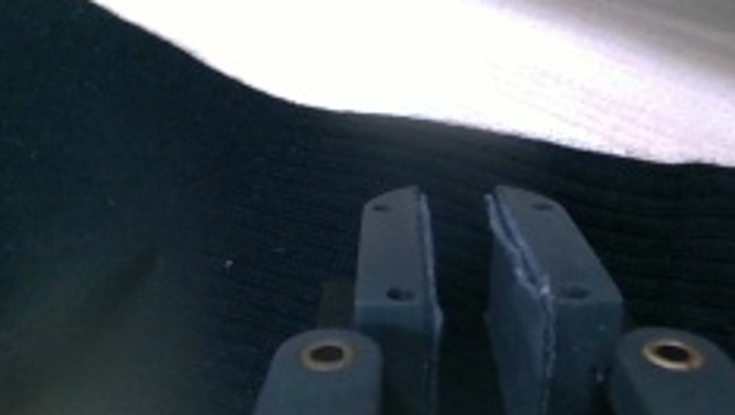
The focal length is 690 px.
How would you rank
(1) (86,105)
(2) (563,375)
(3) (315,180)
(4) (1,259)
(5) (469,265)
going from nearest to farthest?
(2) (563,375)
(5) (469,265)
(3) (315,180)
(4) (1,259)
(1) (86,105)

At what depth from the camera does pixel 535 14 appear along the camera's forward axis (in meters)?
0.135

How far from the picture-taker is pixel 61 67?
170 mm

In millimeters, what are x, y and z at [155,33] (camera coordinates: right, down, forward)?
(-51, -42, 167)

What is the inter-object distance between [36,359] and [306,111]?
0.063 metres

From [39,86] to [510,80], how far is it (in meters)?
0.115

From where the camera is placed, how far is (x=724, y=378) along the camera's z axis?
60mm

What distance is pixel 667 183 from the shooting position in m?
0.091

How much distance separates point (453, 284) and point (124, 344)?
0.055 meters

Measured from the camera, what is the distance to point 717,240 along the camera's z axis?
0.085 metres

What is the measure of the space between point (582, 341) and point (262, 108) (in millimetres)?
86

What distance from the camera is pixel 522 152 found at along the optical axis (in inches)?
4.15

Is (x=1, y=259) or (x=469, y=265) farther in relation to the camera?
(x=1, y=259)

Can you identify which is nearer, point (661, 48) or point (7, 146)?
point (661, 48)

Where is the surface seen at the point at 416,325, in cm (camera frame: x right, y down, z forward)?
(0.5, 1.2, 6.9)

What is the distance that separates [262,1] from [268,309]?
88mm

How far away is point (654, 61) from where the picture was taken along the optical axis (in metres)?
0.121

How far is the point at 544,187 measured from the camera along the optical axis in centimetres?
9.8

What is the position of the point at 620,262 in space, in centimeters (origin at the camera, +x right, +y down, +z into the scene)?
(3.3, 0.7, 8.8)

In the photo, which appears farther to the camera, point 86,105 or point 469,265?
point 86,105

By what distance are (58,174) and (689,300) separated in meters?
0.126

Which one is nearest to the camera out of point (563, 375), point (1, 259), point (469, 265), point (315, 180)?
point (563, 375)

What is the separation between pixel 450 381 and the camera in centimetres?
8.8
